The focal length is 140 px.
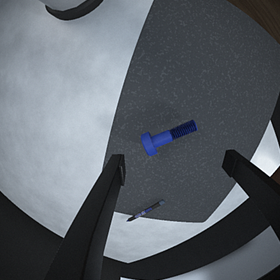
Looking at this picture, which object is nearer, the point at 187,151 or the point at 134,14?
the point at 134,14

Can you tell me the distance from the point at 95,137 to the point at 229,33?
0.805 feet

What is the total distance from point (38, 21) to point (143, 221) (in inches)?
16.36

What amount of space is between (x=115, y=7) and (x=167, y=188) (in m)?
0.285

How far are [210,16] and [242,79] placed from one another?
0.102 m

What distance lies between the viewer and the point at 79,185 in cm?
23.0

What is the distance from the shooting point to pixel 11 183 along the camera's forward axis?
0.244 m

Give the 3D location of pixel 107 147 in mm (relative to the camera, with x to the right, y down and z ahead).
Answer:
(-46, 11, 199)

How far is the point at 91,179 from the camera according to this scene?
0.733 feet

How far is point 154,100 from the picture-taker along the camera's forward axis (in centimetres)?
17.3

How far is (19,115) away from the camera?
0.585ft

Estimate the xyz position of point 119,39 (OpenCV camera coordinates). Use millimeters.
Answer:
(-26, -124, 142)

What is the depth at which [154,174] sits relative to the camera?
21.7 centimetres

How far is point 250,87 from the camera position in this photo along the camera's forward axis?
0.159 metres

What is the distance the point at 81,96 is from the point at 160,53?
0.382ft

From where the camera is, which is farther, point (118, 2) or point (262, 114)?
point (262, 114)

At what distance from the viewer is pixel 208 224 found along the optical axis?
0.286 m

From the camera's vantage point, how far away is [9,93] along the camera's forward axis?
0.162 metres

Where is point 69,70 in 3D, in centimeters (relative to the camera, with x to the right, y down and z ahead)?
(-9.4, -9.2, 15.6)

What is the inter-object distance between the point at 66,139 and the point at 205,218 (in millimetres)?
328
